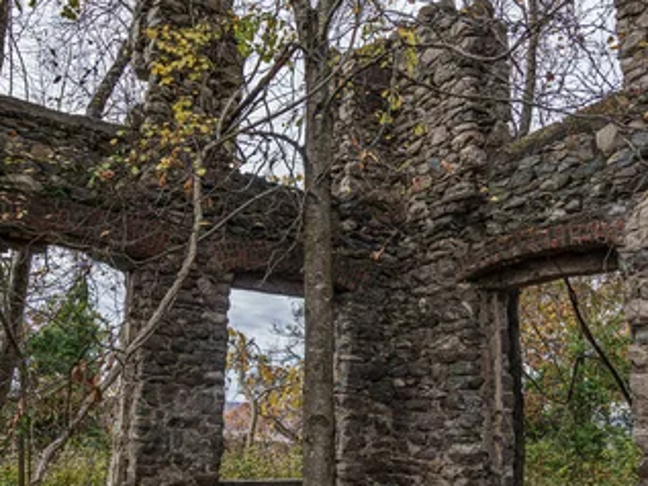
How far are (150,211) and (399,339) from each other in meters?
3.33

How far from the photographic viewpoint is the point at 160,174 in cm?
524

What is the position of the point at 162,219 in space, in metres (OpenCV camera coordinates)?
(-1.64, -0.23, 5.36)

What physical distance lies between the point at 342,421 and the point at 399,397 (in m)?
0.81

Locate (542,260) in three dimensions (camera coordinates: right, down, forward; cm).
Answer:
(215, 20, 578)

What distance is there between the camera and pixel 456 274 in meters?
6.31

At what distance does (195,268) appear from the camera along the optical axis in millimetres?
5454

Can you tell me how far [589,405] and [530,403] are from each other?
176 centimetres

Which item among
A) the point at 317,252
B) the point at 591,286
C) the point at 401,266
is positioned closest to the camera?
the point at 317,252

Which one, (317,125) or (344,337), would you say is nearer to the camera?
(317,125)

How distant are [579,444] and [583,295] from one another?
3192 mm

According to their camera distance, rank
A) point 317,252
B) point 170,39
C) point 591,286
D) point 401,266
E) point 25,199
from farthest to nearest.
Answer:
point 591,286, point 401,266, point 170,39, point 25,199, point 317,252

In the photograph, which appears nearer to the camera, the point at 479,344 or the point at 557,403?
the point at 479,344

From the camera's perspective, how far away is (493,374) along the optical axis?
19.8 feet

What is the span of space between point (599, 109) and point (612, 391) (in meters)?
4.77

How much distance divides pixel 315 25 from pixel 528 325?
787 centimetres

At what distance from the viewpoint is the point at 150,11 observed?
599 centimetres

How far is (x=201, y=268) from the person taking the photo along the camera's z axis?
5500 mm

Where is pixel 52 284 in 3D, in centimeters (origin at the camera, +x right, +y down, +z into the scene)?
(-199, 31, 375)

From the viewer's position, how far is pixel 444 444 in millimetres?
5956

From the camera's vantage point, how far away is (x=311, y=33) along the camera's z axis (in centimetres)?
424

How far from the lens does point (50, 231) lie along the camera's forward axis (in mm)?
4727
